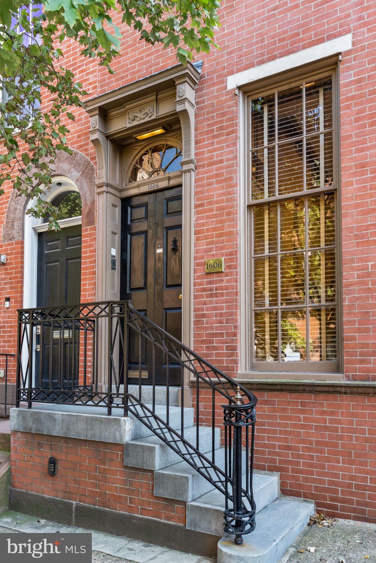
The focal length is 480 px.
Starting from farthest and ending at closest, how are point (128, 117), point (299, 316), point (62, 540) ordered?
1. point (128, 117)
2. point (299, 316)
3. point (62, 540)

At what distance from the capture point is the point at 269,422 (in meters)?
4.54

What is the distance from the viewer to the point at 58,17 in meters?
4.17

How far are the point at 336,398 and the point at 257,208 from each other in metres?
2.09

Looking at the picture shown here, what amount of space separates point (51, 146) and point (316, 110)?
9.95 feet

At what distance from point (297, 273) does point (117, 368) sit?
2.37 metres

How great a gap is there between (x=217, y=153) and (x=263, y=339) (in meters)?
2.07

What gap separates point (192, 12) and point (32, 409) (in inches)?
160

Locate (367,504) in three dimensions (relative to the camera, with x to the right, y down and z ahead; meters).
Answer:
(1.48, 1.85, 3.98)

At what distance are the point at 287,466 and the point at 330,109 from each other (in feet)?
11.3

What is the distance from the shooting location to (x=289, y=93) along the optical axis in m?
5.03

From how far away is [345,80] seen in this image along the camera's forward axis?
14.8 feet

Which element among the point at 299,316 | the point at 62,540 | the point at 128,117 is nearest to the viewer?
the point at 62,540

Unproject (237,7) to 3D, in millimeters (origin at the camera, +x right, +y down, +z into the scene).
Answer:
(544, -3025, 5297)

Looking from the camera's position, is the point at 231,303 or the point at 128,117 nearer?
the point at 231,303

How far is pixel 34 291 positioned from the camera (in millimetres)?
7070

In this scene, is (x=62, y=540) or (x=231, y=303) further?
(x=231, y=303)

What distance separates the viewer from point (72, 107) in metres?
6.80

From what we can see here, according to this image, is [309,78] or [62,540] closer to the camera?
[62,540]

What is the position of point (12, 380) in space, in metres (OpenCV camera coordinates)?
(-2.52, 1.43, 6.90)

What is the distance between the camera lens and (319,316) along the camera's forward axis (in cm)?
461

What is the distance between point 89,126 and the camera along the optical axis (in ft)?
21.3

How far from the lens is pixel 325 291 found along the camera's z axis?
4.60 m
